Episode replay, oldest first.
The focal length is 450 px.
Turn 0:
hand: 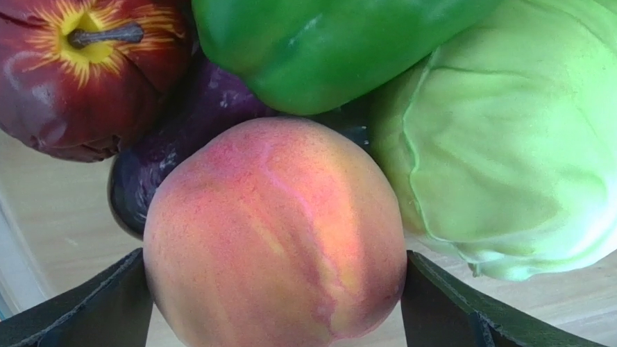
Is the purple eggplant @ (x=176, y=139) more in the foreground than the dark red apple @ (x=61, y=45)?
no
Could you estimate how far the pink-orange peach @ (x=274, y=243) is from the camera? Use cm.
10.8 centimetres
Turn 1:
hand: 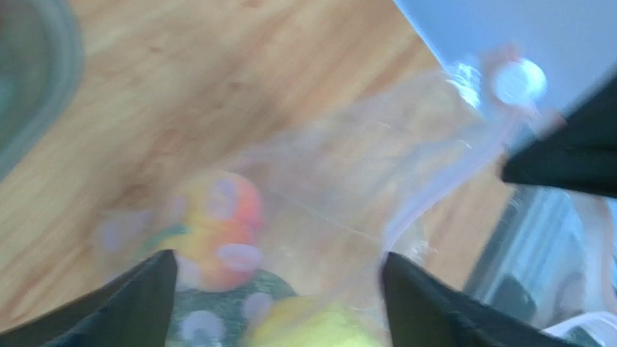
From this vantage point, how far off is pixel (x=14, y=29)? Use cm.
33.5 centimetres
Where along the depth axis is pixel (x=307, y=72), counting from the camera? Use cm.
51.1 centimetres
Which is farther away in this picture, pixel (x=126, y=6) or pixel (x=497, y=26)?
pixel (x=497, y=26)
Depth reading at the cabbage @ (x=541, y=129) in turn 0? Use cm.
12.2 centimetres
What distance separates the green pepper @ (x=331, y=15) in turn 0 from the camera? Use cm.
11.1 centimetres
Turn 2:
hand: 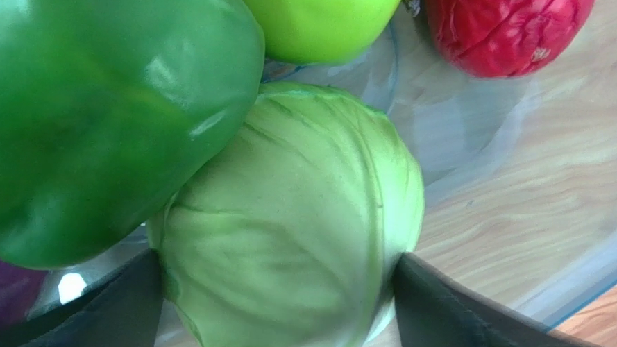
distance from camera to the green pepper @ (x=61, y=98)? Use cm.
8.6 centimetres
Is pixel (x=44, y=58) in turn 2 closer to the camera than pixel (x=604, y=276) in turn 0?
yes
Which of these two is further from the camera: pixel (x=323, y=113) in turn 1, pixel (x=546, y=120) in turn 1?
pixel (x=323, y=113) in turn 1
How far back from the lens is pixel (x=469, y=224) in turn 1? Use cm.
60.2 centimetres
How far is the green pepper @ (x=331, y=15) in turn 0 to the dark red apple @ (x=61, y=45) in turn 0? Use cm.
7.0 centimetres
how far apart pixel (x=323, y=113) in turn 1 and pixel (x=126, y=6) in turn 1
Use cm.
22.6 centimetres
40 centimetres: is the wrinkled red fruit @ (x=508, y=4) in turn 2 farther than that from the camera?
no
